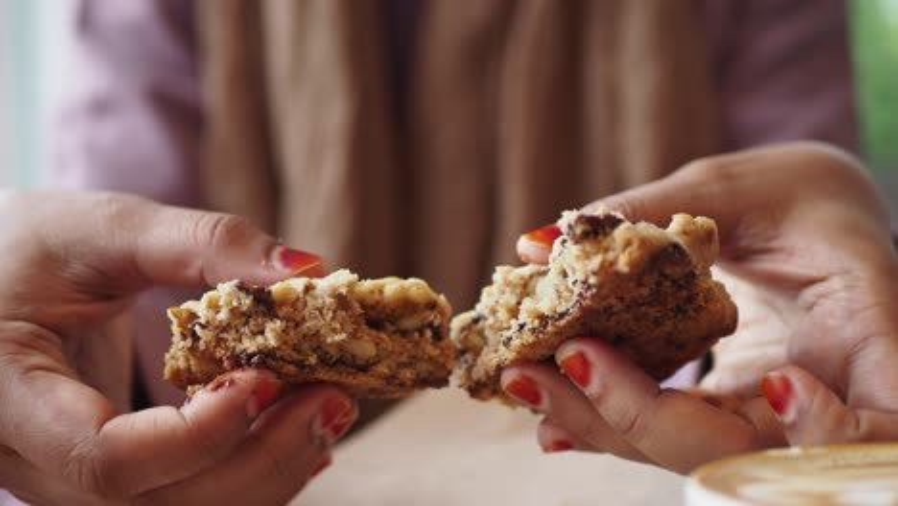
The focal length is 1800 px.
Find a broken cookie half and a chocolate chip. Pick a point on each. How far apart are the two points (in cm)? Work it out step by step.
Broken cookie half: pixel (315, 336), depth ≈ 47.0 cm
Chocolate chip: pixel (591, 227), depth ≈ 44.5 cm
Offset across the image ≈ 7.6 cm
Depth offset = 47.0 − 44.5 = 2.5 cm
Distance = √(offset across the image² + depth offset²) = √(7.6² + 2.5²) = 8.0 cm
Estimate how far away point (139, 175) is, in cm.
70.2
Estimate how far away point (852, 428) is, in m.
0.475
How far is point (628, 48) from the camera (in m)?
0.701
